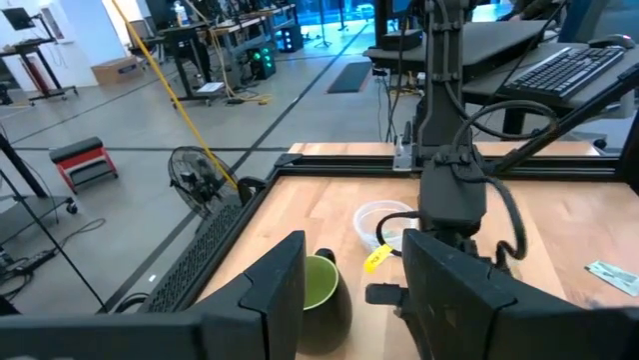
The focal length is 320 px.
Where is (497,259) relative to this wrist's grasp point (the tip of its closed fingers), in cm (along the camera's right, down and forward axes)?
(15.2, 5.1, 18.6)

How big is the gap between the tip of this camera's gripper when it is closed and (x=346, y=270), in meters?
0.44

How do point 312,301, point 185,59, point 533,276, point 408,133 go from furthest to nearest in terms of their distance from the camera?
point 185,59 > point 408,133 > point 533,276 > point 312,301

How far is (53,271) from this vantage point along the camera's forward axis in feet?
6.45

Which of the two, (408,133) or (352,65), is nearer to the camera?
(408,133)

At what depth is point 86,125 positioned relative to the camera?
173.59 inches

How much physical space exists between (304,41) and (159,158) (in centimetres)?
442.2

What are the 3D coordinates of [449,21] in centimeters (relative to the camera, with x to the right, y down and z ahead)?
(15.5, -19.6, 38.9)

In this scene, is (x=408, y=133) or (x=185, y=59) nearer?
(x=408, y=133)

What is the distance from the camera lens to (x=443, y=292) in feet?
0.25

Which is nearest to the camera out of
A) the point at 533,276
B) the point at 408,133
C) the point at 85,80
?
the point at 533,276

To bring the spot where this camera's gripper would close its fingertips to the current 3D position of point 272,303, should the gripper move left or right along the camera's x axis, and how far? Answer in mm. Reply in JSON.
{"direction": "left", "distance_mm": 20}

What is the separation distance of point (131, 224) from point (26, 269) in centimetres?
60.7

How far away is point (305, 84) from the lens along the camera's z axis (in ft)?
15.39

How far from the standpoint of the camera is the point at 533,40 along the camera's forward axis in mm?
1129

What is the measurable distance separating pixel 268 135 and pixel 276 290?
333.8cm

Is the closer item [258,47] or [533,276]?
[533,276]

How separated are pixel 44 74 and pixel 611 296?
7.66 meters

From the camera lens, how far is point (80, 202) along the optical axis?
8.676 feet

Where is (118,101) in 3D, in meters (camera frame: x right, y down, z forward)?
(-3.330, -1.335, 5.232)

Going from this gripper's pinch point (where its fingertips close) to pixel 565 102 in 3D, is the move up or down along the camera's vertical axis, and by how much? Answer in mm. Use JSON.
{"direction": "up", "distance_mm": 213}

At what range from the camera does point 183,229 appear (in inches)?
84.34

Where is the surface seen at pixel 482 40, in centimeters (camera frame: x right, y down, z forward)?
(57.6, -51.2, 114.9)

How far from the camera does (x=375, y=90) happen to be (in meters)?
4.00

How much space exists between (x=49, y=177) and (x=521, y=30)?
3.98 metres

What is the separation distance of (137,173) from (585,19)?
3.59m

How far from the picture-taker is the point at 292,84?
4.78 metres
